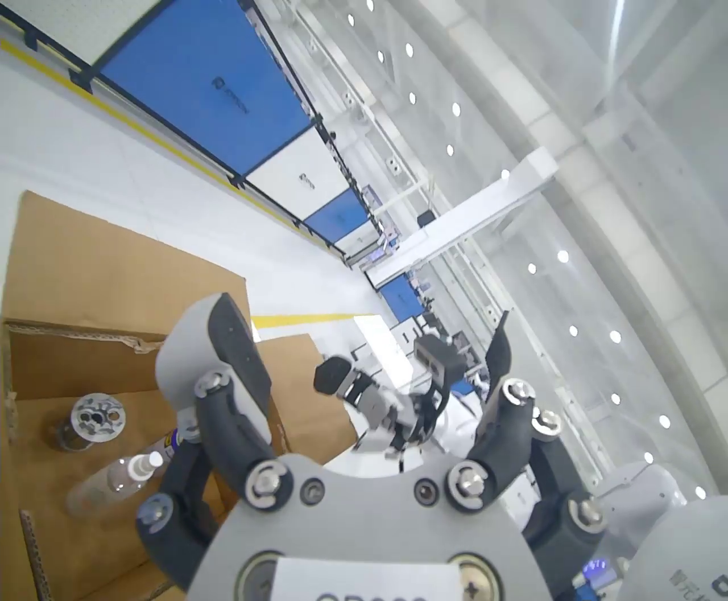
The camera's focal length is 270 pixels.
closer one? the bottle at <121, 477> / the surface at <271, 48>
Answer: It looks like the bottle at <121, 477> is nearer.
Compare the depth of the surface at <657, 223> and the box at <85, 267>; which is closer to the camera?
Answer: I'd say the box at <85, 267>.
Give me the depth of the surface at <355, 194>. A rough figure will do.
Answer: Maybe 4.1 m.
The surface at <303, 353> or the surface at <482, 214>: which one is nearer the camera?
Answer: The surface at <303, 353> is the nearer one.
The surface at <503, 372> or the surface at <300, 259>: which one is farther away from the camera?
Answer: The surface at <300, 259>, by depth.
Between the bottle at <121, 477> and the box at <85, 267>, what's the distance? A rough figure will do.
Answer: Close to 0.2 m.
